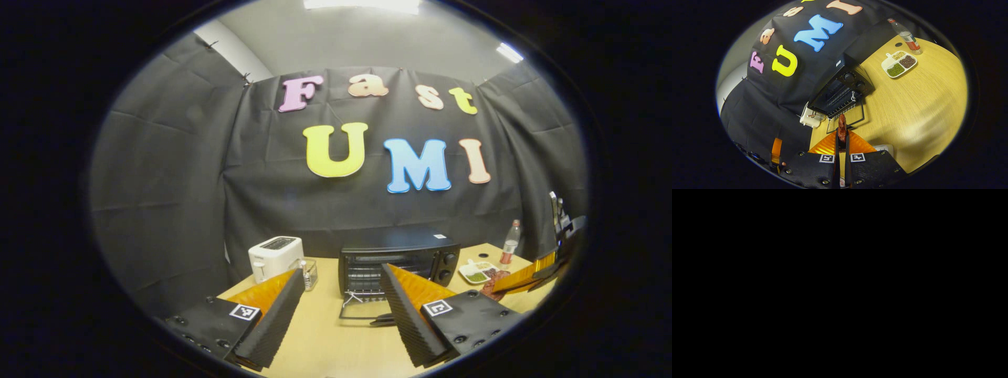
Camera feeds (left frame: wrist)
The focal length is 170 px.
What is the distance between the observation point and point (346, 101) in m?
0.911

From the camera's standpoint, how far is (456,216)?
0.734 metres

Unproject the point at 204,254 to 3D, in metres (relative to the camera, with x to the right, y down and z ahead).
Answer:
(-0.690, 0.373, 0.616)

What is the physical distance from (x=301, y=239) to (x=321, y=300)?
0.455 metres

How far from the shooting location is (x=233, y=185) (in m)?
0.868

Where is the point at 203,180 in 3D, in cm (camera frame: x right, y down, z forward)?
(-69.8, -6.7, 67.4)

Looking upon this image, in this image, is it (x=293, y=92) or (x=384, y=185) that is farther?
(x=293, y=92)

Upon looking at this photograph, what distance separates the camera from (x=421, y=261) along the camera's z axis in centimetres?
49.9

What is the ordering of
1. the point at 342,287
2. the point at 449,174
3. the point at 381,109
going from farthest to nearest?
1. the point at 381,109
2. the point at 449,174
3. the point at 342,287

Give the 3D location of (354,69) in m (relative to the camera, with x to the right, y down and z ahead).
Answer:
(0.138, -1.071, 0.957)

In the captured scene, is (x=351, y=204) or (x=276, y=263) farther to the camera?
(x=351, y=204)

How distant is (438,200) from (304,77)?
131.9cm

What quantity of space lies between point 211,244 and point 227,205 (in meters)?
0.292

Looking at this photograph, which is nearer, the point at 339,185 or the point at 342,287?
the point at 342,287

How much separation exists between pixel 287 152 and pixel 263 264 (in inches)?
26.59

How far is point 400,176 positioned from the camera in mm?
812

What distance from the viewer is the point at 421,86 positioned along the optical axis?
2.821ft

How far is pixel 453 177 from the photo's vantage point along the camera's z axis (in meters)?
0.762

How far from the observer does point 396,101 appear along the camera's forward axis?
0.866 m

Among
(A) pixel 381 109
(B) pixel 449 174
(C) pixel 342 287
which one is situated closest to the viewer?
(C) pixel 342 287

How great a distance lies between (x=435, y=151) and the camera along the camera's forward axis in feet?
2.615

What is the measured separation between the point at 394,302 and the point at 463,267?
0.668 m

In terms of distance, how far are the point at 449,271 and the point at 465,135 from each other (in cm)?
92.4
